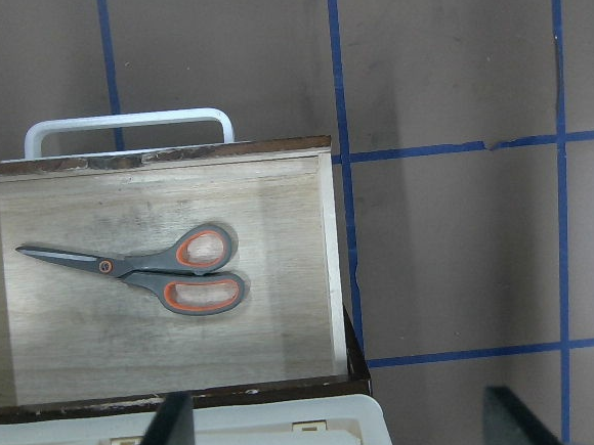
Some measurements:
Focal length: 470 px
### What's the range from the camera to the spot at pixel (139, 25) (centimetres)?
About 50.7 centimetres

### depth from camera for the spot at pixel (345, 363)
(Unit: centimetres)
About 37.3 centimetres

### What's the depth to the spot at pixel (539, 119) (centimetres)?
About 51.6 centimetres

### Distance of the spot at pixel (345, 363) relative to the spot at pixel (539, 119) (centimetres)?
About 35.1 centimetres

